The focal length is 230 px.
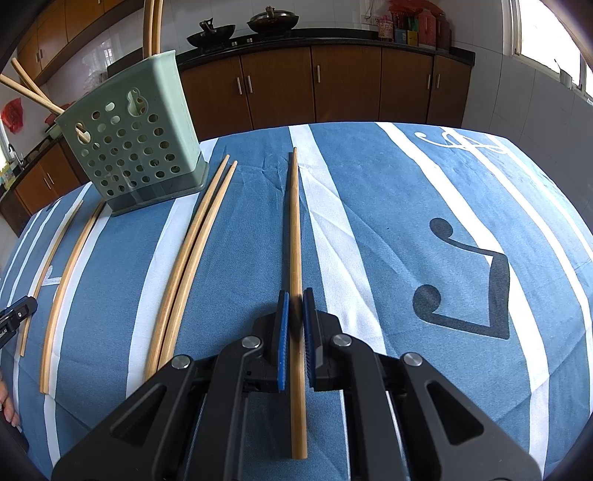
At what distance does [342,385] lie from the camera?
61mm

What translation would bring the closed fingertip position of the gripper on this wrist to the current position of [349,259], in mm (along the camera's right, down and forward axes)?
(33, -24, 16)

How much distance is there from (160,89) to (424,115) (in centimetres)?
161.3

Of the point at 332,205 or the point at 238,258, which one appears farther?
the point at 332,205

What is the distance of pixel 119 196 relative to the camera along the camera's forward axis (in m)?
0.191

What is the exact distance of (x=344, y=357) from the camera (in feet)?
0.216

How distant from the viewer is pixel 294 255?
0.146m

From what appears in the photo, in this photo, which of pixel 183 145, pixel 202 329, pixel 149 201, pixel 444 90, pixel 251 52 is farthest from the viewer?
pixel 444 90

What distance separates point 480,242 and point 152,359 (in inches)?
9.80

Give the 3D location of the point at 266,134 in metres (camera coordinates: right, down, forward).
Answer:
(-0.040, -0.140, 0.280)

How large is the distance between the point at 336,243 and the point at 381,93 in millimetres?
1378

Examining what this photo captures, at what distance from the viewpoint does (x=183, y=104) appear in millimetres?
168

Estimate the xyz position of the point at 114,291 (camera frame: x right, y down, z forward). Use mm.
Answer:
(-148, 41, 139)

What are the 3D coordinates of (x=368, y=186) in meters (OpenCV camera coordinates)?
(0.064, -0.048, 0.194)

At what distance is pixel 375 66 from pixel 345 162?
1.238 metres

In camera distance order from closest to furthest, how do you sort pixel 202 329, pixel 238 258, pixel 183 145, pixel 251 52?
pixel 202 329 < pixel 238 258 < pixel 183 145 < pixel 251 52

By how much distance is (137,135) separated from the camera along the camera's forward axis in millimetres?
149

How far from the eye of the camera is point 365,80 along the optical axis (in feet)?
3.394

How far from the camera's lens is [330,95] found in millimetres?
1107

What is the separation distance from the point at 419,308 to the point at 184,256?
0.160 m

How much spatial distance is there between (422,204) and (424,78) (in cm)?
145.1

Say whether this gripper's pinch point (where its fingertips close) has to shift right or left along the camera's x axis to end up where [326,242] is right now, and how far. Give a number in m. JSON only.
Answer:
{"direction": "right", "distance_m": 0.019}

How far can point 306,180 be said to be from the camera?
0.205m

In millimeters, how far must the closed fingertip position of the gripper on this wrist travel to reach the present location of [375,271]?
53

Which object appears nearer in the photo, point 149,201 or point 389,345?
point 389,345

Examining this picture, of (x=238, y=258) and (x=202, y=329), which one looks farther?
(x=238, y=258)

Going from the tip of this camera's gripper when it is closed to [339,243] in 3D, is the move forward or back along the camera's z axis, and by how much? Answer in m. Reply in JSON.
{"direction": "forward", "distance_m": 0.025}
